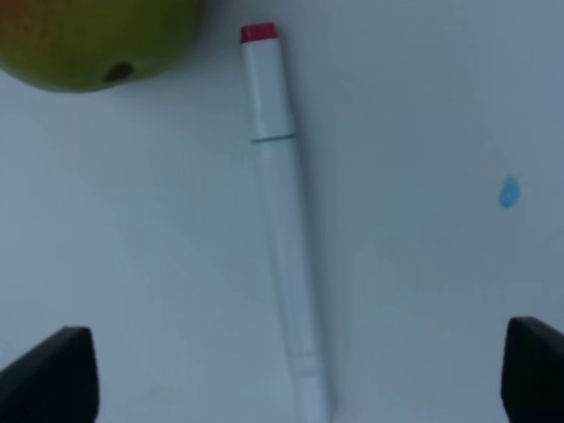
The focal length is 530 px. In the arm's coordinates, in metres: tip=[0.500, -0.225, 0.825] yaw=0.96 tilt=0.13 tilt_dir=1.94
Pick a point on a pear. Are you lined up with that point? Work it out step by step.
Pear: pixel (67, 46)
Spot straight below the gripper: (275, 230)
Offset right in the picture ≈ -0.055 m
Offset up in the picture ≈ 0.066 m
Picture right, in the arm's axes = (cos(yaw), sin(yaw)) = (cos(0.96), sin(0.96)) = (0.574, 0.819)
Picture up, in the arm's axes = (-sin(yaw), cos(yaw)) = (-0.819, 0.574)
Move = offset right * picture right + offset up * picture up = -0.055 * (0.574, 0.819) + 0.066 * (-0.819, 0.574) = (-0.086, -0.007) m
Goal = tip + move = (0.500, -0.225) + (-0.086, -0.007) = (0.414, -0.232) m
Distance to move = sqrt((-0.086)^2 + (-0.007)^2) = 0.086 m
Lined up (within 0.02 m)? 0.086 >= 0.02, so no
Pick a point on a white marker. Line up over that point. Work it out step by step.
White marker: pixel (275, 144)
Spot straight below the gripper: (275, 230)
Offset right in the picture ≈ 0.000 m
Offset up in the picture ≈ 0.033 m
Picture right, in the arm's axes = (cos(yaw), sin(yaw)) = (cos(0.96), sin(0.96)) = (0.574, 0.819)
Picture up, in the arm's axes = (-sin(yaw), cos(yaw)) = (-0.819, 0.574)
Move = offset right * picture right + offset up * picture up = 0.000 * (0.574, 0.819) + 0.033 * (-0.819, 0.574) = (-0.027, 0.019) m
Goal = tip + move = (0.500, -0.225) + (-0.027, 0.019) = (0.473, -0.206) m
Distance to move = sqrt((-0.027)^2 + 0.019^2) = 0.033 m
Already lined up (within 0.02 m)? 0.033 >= 0.02, so no
